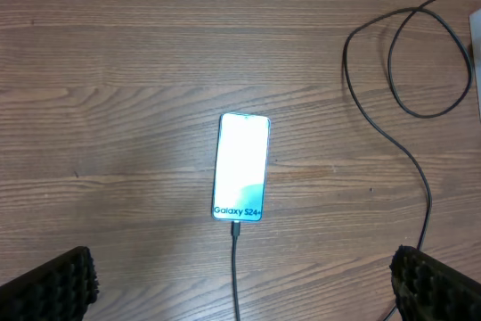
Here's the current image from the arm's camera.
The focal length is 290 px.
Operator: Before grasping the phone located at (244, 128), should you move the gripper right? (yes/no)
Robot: yes
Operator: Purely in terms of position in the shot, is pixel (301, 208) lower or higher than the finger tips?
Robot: higher
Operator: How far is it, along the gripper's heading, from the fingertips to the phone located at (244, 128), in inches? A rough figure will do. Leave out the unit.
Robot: 13
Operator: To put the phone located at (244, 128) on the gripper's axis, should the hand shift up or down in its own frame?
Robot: down
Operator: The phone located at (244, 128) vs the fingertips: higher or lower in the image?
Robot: higher
